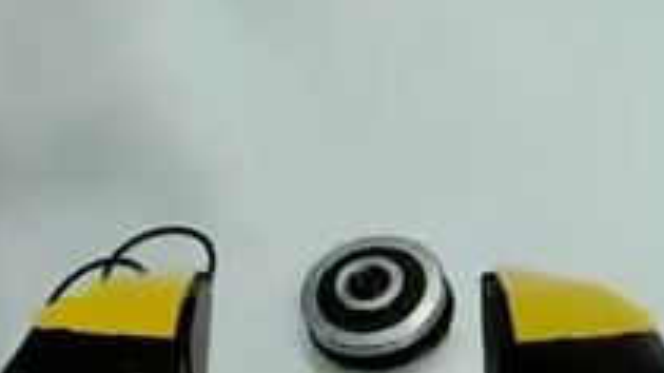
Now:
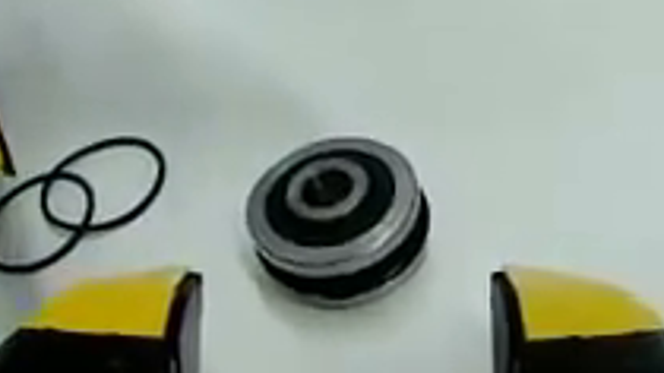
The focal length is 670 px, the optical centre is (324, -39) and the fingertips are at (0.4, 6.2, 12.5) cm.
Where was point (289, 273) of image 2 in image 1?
[333, 350]
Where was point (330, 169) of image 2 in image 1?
[371, 266]
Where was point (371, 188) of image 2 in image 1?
[406, 284]
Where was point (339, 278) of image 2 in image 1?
[376, 357]
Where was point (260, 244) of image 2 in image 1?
[309, 325]
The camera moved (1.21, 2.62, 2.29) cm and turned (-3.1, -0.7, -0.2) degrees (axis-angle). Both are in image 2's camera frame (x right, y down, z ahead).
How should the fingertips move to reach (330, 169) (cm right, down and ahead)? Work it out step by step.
Same point in image 1: (371, 266)
Lens distortion: too large to triangulate
Depth ≈ 15.5 cm
Right of the camera ≈ 0.1 cm
Down from the camera ≈ 5.0 cm
Offset = (right, down, depth) - fingertips = (0.1, 5.0, 15.5) - (0.4, 6.2, 12.5) = (-0.3, -1.2, 3.0) cm
If I closed now, would that point be between the fingertips? no
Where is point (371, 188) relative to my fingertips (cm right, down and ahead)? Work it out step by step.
Same point in image 1: (406, 284)
Lens distortion: too large to triangulate
Depth ≈ 14.8 cm
Right of the camera ≈ 1.1 cm
Down from the camera ≈ 5.2 cm
Offset = (right, down, depth) - fingertips = (1.1, 5.2, 14.8) - (0.4, 6.2, 12.5) = (0.7, -1.0, 2.3) cm
If I closed now, would that point be between the fingertips? no
